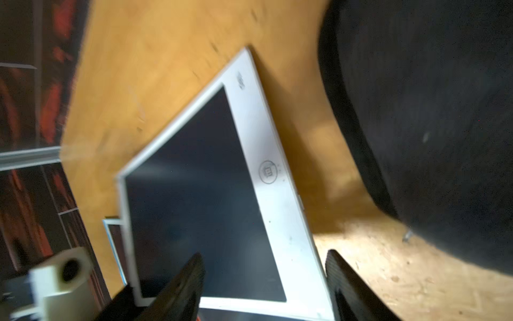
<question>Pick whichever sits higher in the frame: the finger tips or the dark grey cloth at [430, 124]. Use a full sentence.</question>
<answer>In the frame, the dark grey cloth at [430, 124] appears higher than the finger tips.</answer>
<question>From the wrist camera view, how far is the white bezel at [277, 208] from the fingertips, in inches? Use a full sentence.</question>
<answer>The white bezel at [277, 208] sits 1.2in from the gripper's fingertips.</answer>
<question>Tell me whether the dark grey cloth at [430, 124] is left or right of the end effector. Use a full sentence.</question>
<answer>To reach the dark grey cloth at [430, 124], the hand has to go right.</answer>
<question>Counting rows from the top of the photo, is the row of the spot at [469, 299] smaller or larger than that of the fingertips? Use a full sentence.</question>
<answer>The row number is larger for the spot at [469, 299].</answer>
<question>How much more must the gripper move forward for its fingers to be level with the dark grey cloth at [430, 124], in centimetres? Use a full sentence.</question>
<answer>The along-axis distance from the fingertips to the dark grey cloth at [430, 124] works out to 0.7cm.</answer>
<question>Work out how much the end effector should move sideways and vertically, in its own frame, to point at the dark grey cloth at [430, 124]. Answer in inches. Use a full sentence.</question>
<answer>To center the dark grey cloth at [430, 124] on the tool axis, the gripper moves 2.7in right and 2.7in up.</answer>
